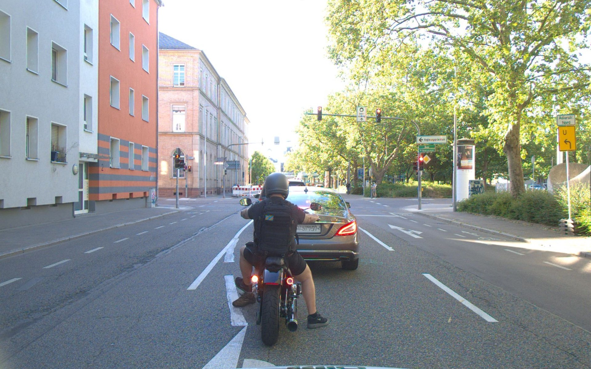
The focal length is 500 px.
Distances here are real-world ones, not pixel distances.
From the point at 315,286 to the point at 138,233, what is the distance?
11.5 m

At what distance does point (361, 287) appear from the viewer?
24.4 feet

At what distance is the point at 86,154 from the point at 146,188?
8.49 meters

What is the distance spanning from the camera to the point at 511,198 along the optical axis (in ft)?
67.8

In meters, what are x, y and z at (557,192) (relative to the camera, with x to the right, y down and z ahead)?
(9.08, 0.39, 17.53)

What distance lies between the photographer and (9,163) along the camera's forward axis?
48.5 ft

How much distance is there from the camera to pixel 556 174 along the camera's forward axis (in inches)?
726

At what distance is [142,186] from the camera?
2819 centimetres

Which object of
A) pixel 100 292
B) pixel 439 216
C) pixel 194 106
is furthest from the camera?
pixel 194 106

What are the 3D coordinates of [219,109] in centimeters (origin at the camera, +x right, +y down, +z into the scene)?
(-986, -835, 6056)

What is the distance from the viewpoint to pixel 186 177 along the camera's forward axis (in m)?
48.1

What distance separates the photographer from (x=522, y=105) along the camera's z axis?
21.1 meters

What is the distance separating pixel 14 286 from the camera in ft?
25.1

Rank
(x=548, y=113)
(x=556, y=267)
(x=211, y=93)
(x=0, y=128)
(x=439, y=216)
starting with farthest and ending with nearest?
(x=211, y=93), (x=439, y=216), (x=548, y=113), (x=0, y=128), (x=556, y=267)

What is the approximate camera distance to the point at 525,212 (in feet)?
61.7

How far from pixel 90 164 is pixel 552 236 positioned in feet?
60.2

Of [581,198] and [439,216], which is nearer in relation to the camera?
[581,198]

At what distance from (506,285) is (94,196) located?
61.5 feet

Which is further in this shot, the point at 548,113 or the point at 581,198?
the point at 548,113

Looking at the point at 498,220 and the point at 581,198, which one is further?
the point at 498,220

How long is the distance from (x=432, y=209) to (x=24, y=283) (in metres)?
25.0

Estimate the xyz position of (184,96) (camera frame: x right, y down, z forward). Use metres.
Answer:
(-11.25, -7.86, 48.15)

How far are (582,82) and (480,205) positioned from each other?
6.97 metres
